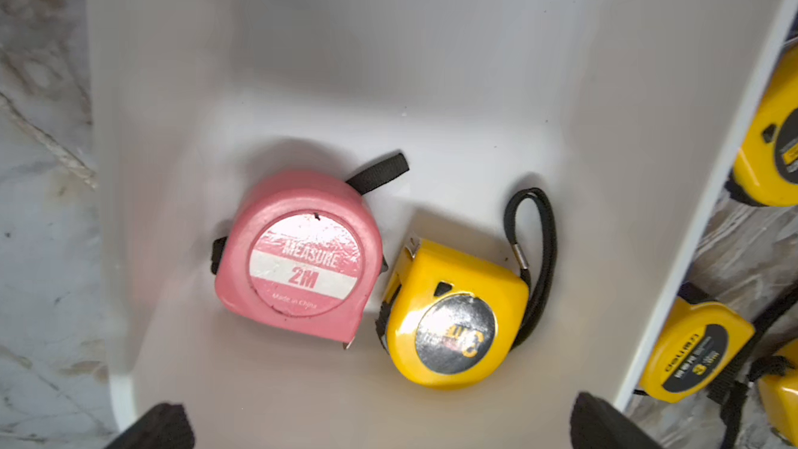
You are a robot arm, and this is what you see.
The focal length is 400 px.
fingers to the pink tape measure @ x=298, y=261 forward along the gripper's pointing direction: 2.3 inches
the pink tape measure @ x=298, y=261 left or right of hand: left
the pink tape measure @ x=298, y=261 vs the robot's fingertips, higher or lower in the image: higher
